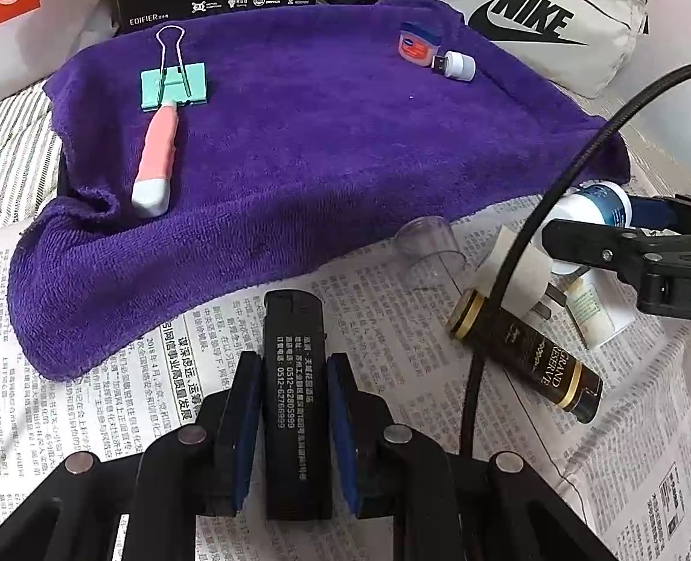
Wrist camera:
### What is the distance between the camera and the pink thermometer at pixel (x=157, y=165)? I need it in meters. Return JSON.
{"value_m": 0.148}

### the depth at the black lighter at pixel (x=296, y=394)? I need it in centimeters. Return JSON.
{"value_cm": 10.8}

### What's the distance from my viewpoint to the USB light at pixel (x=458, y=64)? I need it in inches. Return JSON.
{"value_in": 9.8}

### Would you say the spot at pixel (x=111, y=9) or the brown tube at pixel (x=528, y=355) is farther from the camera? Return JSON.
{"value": "spot at pixel (x=111, y=9)"}

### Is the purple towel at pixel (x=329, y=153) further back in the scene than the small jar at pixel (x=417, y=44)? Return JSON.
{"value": false}

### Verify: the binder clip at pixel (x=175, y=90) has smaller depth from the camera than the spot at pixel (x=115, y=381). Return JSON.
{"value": false}

